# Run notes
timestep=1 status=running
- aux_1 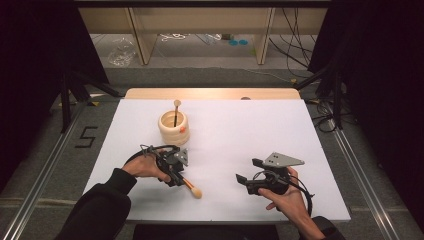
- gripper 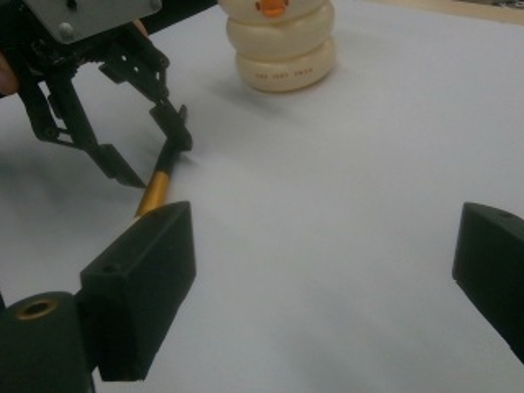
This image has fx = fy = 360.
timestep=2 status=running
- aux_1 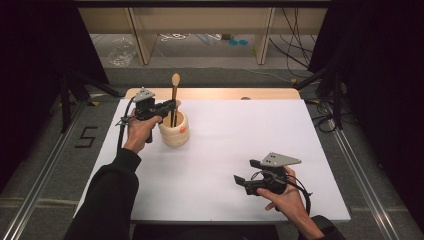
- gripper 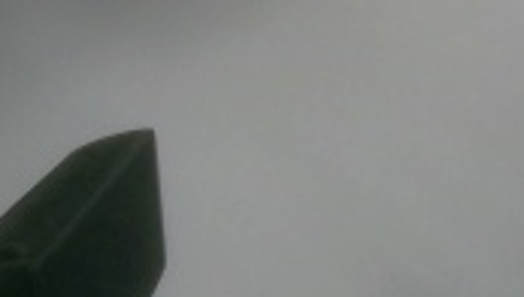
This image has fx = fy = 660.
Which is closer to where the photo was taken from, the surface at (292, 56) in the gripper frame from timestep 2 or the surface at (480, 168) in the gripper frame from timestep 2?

The closer one is the surface at (480, 168) in the gripper frame from timestep 2.

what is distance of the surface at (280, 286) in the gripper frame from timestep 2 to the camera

Its depth is about 20.1 cm.

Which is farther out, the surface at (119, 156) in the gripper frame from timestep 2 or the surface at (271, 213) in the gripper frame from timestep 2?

It's the surface at (271, 213) in the gripper frame from timestep 2.

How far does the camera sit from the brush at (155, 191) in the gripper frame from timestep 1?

26.4 cm.

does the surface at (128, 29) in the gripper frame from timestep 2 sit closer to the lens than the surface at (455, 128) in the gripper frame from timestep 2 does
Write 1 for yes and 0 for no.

0

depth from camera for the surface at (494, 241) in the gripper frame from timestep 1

I'd estimate 8.1 cm.

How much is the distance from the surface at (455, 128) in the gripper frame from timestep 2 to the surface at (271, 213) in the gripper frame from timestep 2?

Just about 7.0 cm.

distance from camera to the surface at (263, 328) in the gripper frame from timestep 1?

About 18.6 cm.

